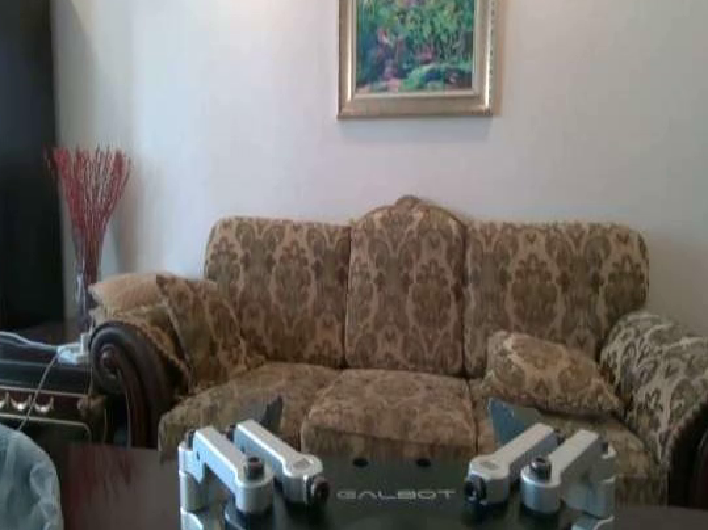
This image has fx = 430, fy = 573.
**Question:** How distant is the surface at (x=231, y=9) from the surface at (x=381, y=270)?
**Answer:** 139.5cm

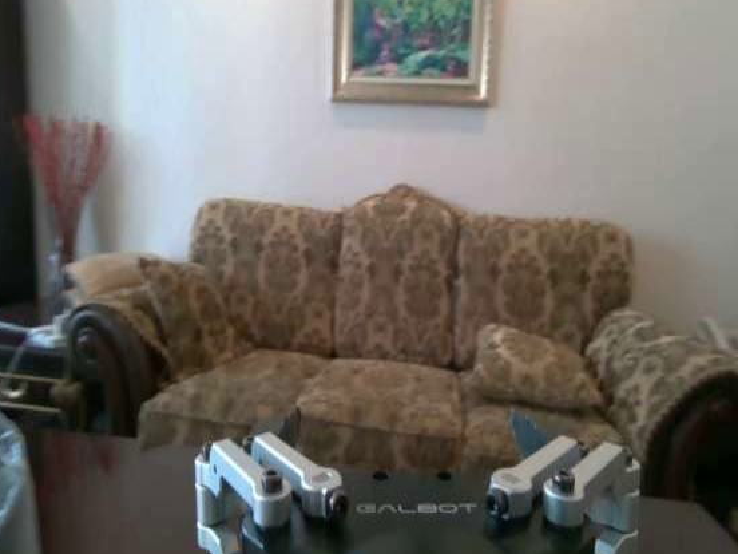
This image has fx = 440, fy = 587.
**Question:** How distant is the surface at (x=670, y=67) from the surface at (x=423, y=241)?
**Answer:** 130.4cm

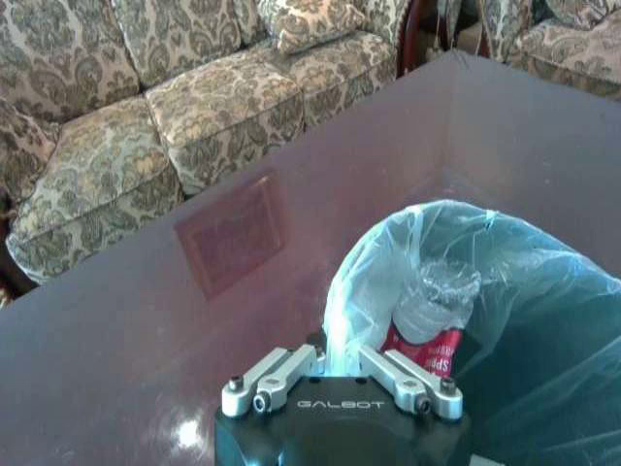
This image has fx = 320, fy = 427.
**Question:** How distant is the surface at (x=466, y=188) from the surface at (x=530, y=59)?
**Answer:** 90.6cm

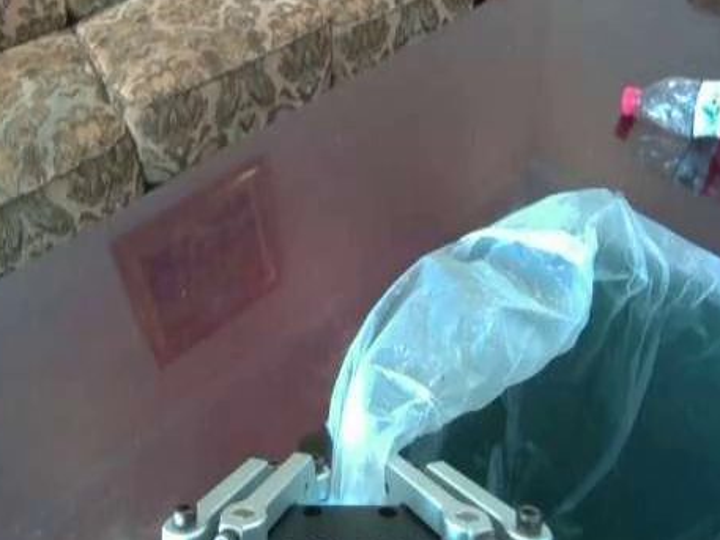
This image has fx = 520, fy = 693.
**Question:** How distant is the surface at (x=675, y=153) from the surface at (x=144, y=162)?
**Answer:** 103.6cm

